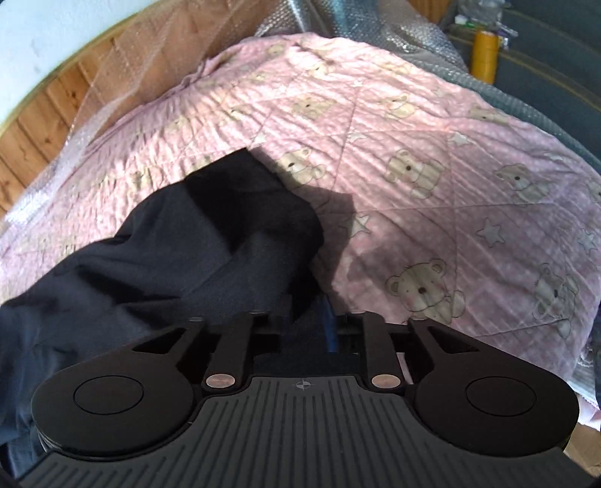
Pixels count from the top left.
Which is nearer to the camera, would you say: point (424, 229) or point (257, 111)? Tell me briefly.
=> Comparing how far point (424, 229) and point (257, 111) are from the camera, the nearer is point (424, 229).
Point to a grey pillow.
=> I can't spot any grey pillow.
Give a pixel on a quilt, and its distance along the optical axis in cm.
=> (413, 150), 28.7 centimeters
